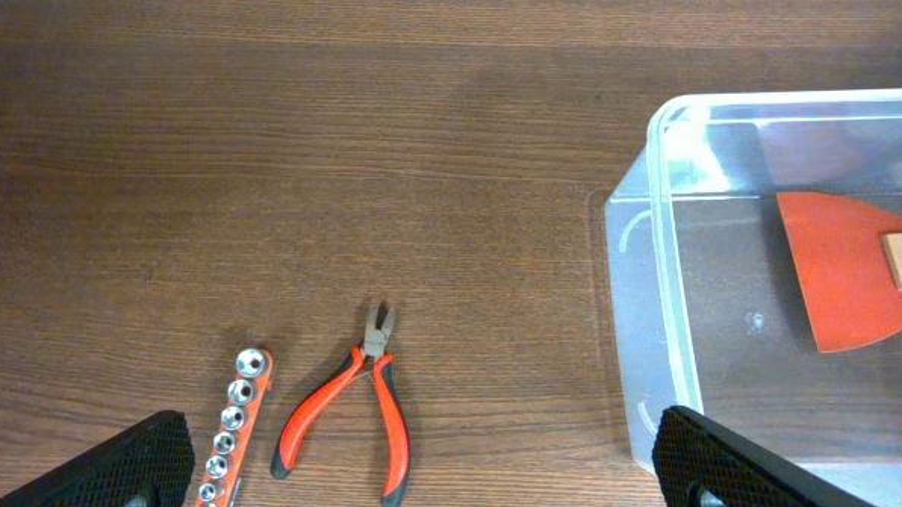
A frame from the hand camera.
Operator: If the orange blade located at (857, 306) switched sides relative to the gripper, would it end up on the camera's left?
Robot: yes
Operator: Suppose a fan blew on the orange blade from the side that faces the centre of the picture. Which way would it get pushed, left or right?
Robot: right
